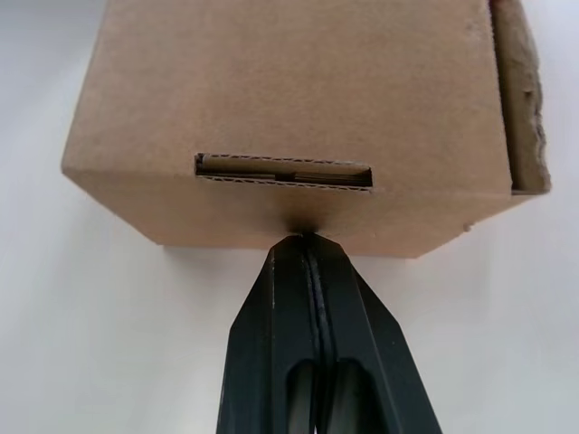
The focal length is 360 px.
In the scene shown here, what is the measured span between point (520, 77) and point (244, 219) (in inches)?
2.86

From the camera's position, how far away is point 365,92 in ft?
0.244

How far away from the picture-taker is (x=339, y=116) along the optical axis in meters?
0.072

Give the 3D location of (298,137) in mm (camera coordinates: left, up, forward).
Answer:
(-3, 15, 70)

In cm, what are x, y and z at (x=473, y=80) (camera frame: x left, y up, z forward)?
(-4.2, 3.0, 7.8)

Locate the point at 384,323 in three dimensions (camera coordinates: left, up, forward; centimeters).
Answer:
(-1.7, -1.8, 6.1)

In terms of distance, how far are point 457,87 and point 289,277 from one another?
55 millimetres

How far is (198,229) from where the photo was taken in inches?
3.87

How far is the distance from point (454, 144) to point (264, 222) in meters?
0.046

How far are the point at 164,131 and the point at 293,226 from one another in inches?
1.51

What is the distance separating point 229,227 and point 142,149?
1.33 inches

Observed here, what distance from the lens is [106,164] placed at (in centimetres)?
6.7

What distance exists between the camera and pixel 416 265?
117 millimetres

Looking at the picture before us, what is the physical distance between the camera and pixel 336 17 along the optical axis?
79 millimetres

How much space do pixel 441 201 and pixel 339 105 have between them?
0.029m

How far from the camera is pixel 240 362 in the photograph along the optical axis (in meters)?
0.056

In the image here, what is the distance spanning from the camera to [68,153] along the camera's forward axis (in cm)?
6.8

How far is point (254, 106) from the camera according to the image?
0.071 meters
